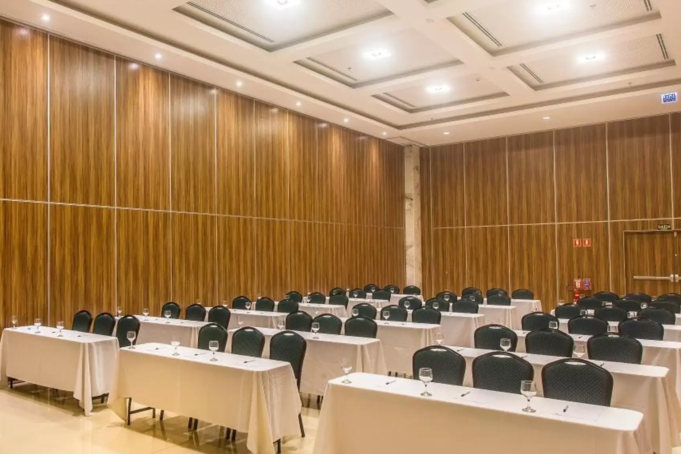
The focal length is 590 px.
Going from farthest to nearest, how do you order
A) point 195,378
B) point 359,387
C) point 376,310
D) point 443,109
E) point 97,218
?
point 443,109
point 376,310
point 97,218
point 195,378
point 359,387

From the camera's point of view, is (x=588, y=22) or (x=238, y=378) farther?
(x=588, y=22)

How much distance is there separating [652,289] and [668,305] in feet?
21.6

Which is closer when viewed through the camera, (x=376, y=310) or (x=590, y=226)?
(x=376, y=310)

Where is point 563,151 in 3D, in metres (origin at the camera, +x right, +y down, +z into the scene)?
(5.64, -1.94, 16.59)

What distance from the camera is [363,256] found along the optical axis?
16005 millimetres

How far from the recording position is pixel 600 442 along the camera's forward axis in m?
3.35

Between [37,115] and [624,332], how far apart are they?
26.2 feet

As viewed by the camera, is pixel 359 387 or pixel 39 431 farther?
pixel 39 431

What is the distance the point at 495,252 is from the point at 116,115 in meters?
11.6

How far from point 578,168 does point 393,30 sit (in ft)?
28.4

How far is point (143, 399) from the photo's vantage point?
5461 mm

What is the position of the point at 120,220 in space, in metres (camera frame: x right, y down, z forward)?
(-3.61, -0.11, 9.19)

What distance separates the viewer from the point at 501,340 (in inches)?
243

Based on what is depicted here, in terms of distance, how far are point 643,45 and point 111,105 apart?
916cm

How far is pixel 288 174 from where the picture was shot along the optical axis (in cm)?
1329

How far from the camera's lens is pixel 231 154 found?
11.8 meters

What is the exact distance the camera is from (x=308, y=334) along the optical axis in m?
6.99

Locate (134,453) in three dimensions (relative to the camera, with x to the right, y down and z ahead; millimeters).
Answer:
(-1794, 1979, 4865)

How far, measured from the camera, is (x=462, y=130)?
16.4 meters

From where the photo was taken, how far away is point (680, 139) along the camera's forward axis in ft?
50.1

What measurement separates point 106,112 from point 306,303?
4900 millimetres

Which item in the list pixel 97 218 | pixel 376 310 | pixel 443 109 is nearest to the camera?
pixel 97 218
